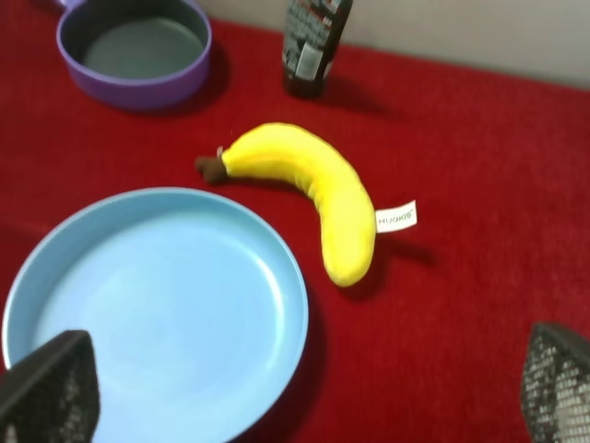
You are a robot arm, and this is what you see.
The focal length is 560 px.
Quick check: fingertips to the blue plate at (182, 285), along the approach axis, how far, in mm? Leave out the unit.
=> 293
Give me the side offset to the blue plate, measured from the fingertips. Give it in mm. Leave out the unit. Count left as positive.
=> 84
